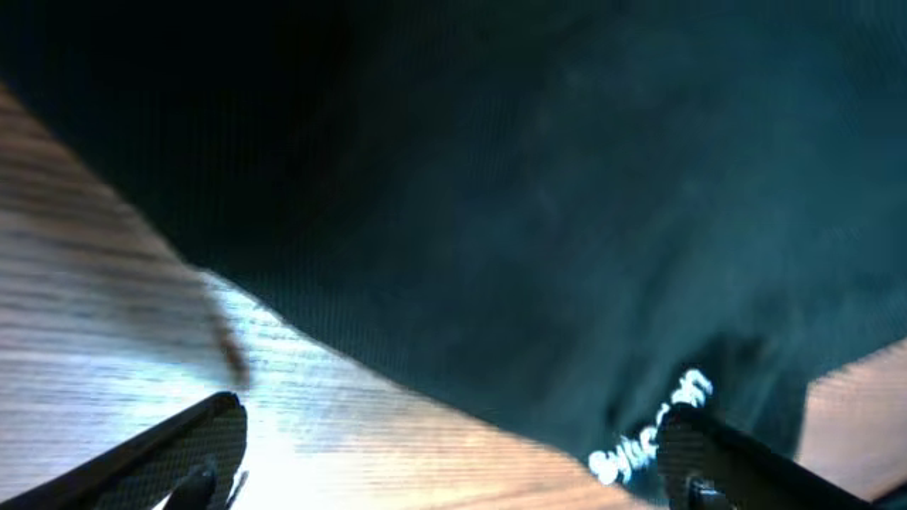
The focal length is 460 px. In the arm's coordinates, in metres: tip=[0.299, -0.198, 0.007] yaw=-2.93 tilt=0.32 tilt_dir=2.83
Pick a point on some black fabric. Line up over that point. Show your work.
Black fabric: at (556, 199)
Going straight down, the gripper lands at: (429, 355)
Offset right in the image ~ 0.028 m
Offset up in the image ~ 0.037 m
Image right, in the arm's axes = (cos(yaw), sin(yaw)) = (cos(-2.93), sin(-2.93)) = (-0.978, -0.210)
Image up, in the arm's axes = (-sin(yaw), cos(yaw)) = (0.210, -0.978)
Move = offset right * image right + offset up * image up = 0.028 * (-0.978, -0.210) + 0.037 * (0.210, -0.978) = (-0.020, -0.042) m
Goal = tip + move = (0.299, -0.198) + (-0.020, -0.042) = (0.279, -0.240) m
Length of the move = sqrt((-0.020)**2 + (-0.042)**2) = 0.047 m
Already lined up (within 0.02 m)? 0.047 >= 0.02, so no
